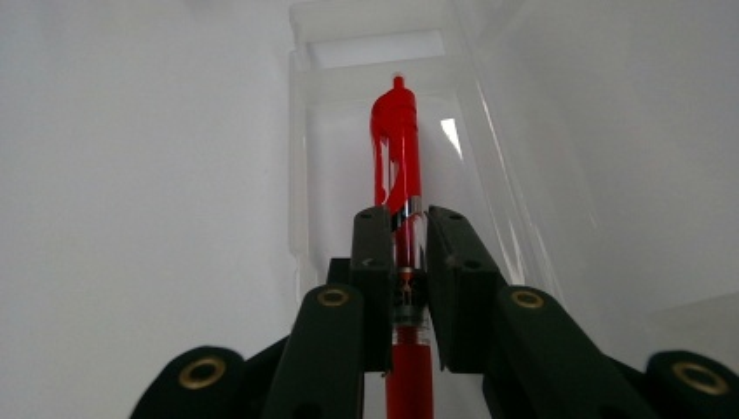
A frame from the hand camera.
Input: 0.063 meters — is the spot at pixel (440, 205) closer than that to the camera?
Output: No
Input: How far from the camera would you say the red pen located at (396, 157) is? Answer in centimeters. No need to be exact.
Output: It's 11 centimeters away.
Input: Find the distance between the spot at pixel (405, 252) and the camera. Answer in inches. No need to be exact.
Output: The spot at pixel (405, 252) sits about 4 inches away.
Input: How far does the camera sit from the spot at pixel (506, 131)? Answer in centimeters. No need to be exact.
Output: It's about 16 centimeters away.
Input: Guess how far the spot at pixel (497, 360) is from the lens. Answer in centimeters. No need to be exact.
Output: It's about 7 centimeters away.
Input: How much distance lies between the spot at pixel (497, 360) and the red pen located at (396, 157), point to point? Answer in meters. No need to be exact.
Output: Roughly 0.06 meters.
